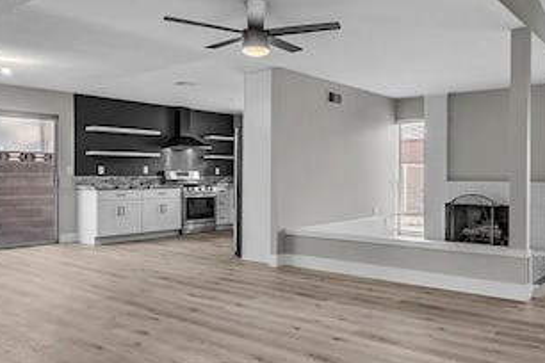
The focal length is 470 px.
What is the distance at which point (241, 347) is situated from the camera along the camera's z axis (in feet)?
10.4

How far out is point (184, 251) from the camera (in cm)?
739

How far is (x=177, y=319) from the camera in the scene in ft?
12.8

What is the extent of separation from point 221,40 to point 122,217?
4.68 metres

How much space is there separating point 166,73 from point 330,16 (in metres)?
3.27

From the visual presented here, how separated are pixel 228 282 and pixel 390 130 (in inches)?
173

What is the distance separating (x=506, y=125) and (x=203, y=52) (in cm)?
459

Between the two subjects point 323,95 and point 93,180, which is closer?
point 323,95

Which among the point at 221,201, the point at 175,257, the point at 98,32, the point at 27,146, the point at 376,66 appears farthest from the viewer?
the point at 221,201

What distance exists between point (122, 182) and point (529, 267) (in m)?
7.18

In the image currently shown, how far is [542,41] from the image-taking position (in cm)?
422

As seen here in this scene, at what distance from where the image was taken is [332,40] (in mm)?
4634

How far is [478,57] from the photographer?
5.06 m

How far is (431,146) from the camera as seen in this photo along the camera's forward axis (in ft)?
25.0

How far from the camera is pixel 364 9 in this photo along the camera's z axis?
3693 millimetres

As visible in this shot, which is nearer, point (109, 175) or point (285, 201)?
point (285, 201)

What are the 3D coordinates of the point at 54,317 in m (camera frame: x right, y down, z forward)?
(-1.65, 1.06, 4.09)

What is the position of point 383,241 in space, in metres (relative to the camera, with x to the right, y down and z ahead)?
(1.23, 0.65, 5.02)

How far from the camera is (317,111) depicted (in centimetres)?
663

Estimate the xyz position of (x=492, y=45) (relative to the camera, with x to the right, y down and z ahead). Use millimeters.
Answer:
(2250, -1395, 4505)

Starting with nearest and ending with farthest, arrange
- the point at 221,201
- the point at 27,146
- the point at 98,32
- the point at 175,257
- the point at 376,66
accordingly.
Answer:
the point at 98,32
the point at 376,66
the point at 175,257
the point at 27,146
the point at 221,201

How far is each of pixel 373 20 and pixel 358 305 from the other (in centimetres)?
245

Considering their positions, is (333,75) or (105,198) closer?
(333,75)
